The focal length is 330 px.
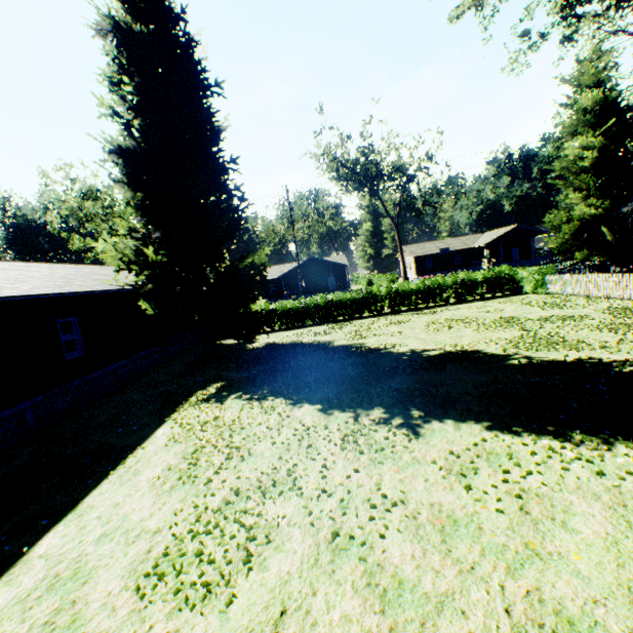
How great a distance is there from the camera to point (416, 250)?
59.0 metres

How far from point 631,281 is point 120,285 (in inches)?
969

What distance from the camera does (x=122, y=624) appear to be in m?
3.89

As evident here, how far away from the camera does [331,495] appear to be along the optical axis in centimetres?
557

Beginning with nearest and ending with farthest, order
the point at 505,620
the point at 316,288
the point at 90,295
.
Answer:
the point at 505,620, the point at 90,295, the point at 316,288

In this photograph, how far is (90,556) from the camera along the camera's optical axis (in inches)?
198

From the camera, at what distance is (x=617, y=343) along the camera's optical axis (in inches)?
415

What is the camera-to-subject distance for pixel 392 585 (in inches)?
152

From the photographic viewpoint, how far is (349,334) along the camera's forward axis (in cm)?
1932

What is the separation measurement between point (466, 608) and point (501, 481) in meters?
2.31

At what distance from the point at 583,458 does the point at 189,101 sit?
19971 millimetres

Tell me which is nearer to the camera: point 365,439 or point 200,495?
point 200,495

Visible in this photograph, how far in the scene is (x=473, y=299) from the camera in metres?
26.0

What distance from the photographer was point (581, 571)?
3692mm

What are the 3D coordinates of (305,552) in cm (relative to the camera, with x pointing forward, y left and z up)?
(451, 15, -323)

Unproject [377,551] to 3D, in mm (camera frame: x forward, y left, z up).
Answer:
(4352, -797, -3098)

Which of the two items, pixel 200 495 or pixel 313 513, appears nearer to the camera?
pixel 313 513

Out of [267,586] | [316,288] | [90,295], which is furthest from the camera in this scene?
[316,288]

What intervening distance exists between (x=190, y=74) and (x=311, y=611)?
21.2 m

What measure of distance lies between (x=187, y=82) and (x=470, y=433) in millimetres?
19834

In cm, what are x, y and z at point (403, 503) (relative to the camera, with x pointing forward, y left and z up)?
(511, -135, -289)

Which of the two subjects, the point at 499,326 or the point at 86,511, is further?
the point at 499,326

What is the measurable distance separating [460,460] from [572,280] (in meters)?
19.5
